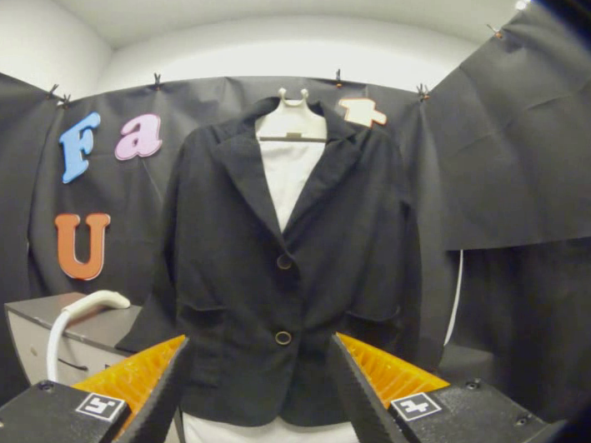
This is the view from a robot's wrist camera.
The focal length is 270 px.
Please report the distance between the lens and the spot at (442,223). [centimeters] 89.6 cm
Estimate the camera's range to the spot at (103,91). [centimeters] 97.3 cm
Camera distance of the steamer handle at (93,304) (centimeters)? 49.3 cm
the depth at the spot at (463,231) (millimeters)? 760 mm
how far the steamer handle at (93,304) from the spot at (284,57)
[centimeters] 136.4 cm
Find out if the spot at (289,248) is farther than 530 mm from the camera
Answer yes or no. No
